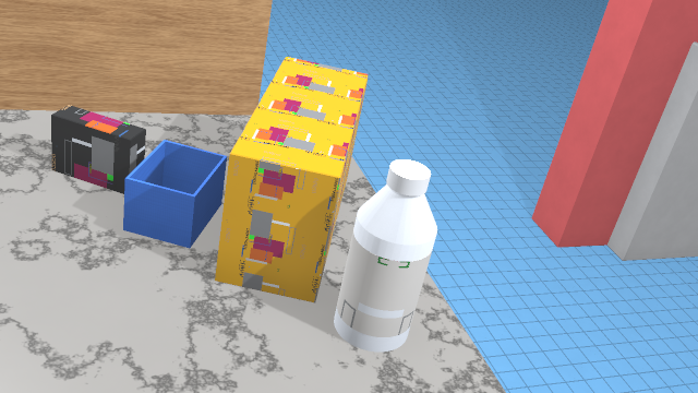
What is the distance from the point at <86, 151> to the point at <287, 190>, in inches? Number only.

9.3

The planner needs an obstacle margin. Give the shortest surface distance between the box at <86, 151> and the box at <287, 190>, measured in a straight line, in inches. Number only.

4.1

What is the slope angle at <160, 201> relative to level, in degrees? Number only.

90

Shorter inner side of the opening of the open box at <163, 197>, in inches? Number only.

2.2

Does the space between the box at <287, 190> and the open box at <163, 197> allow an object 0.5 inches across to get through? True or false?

true

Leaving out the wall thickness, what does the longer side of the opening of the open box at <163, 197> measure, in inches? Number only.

3.0

